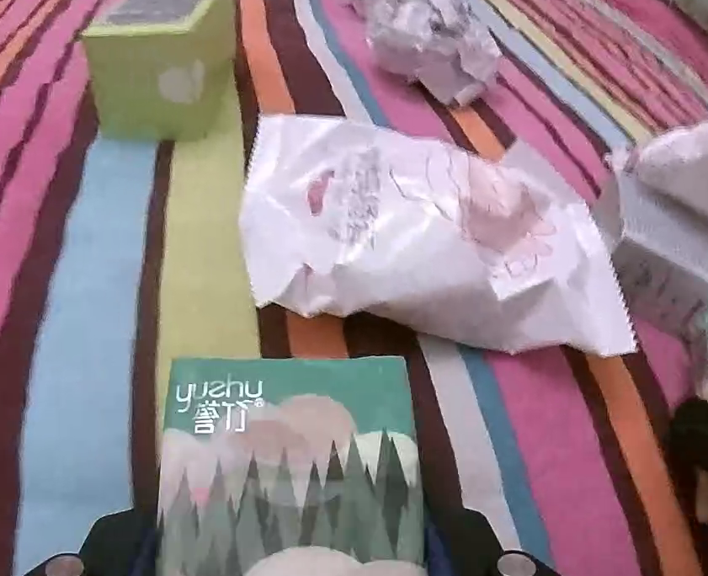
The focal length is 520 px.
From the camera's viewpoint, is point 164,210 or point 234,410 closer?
point 234,410

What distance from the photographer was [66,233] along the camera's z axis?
6.48 inches

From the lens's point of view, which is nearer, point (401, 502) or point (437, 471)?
point (401, 502)

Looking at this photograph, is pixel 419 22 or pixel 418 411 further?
pixel 419 22

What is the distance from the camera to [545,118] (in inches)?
10.94

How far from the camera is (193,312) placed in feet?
0.493

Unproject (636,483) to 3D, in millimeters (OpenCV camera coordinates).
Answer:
(89, 56, 133)

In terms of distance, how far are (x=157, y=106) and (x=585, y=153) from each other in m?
0.217

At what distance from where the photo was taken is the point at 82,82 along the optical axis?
0.242 m

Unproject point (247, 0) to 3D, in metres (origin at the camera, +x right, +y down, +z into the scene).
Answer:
(-0.073, -0.222, 0.346)

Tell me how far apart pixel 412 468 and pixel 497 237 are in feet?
0.272

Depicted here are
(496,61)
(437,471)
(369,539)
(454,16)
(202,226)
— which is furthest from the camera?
(496,61)

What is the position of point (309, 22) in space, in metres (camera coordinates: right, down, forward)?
(-0.026, -0.185, 0.325)

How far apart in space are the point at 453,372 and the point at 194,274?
86 millimetres

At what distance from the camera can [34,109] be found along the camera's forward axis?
22.1cm

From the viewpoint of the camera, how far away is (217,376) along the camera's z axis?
0.100 meters

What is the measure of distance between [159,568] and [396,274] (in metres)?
0.095

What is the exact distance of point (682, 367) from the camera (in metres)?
0.168

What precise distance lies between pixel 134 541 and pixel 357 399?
5.0 cm

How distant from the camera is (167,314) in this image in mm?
148

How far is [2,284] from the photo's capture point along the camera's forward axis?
146 millimetres

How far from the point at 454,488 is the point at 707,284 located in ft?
0.404

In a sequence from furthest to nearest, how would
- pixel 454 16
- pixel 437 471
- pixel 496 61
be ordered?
pixel 496 61 → pixel 454 16 → pixel 437 471
